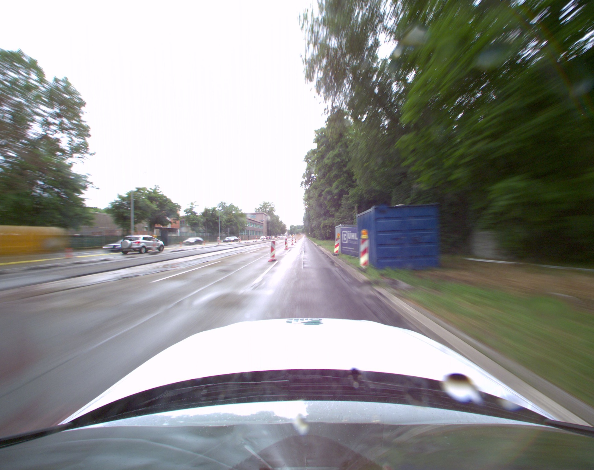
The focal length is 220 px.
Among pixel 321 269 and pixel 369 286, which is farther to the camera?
pixel 321 269

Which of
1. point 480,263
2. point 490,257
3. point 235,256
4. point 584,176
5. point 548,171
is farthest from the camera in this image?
point 235,256

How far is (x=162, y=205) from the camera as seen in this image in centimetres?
3937

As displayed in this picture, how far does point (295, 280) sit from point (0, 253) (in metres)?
28.8

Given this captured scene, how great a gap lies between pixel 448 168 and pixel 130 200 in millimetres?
40352

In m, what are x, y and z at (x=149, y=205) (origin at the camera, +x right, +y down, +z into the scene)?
(-23.65, -4.38, 34.71)

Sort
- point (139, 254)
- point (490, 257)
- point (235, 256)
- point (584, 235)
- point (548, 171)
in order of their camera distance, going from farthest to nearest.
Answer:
point (139, 254)
point (235, 256)
point (490, 257)
point (548, 171)
point (584, 235)

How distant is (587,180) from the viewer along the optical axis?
542cm

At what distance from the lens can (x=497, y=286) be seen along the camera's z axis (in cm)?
550

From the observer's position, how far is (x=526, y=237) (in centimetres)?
756

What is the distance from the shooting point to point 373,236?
8.27 m

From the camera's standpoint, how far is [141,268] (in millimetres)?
10792

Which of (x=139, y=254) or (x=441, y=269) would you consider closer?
(x=441, y=269)

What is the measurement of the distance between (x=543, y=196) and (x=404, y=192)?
776cm

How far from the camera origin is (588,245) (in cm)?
636

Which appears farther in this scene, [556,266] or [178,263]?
[178,263]

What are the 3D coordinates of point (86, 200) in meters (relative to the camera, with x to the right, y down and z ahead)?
(-23.22, -3.54, 23.98)

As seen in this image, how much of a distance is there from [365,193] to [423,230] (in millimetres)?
10417

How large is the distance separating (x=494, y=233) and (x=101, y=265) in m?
18.0

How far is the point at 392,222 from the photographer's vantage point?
8.24 m

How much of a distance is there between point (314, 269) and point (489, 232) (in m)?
7.85

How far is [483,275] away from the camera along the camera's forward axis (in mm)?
6661

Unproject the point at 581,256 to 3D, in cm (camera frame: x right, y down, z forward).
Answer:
(856, 68, 678)
